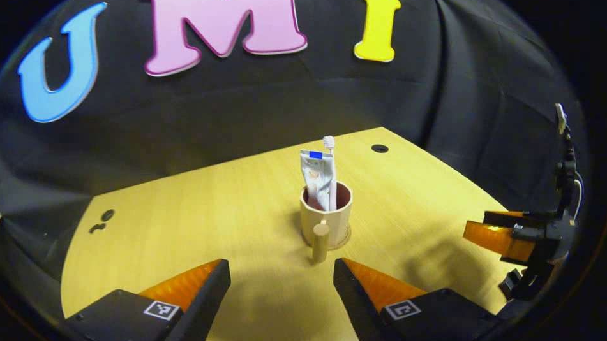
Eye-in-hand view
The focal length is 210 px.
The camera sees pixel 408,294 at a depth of 0.08 meters.
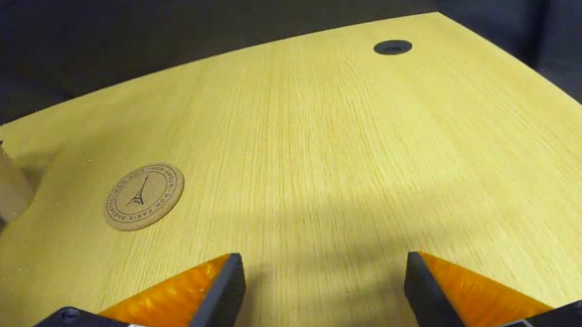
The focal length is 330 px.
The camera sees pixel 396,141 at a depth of 0.26 meters.
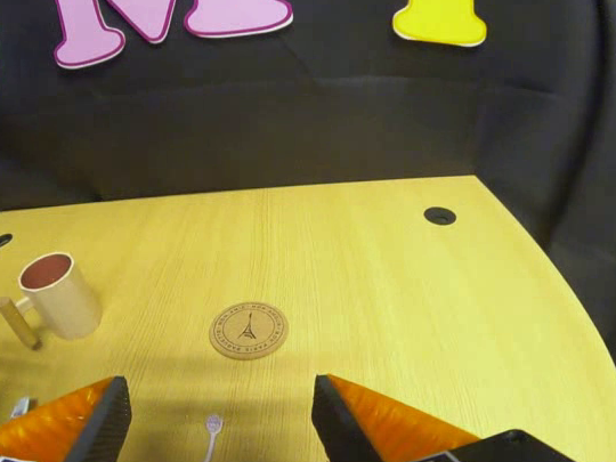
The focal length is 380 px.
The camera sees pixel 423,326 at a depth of 0.41 meters.
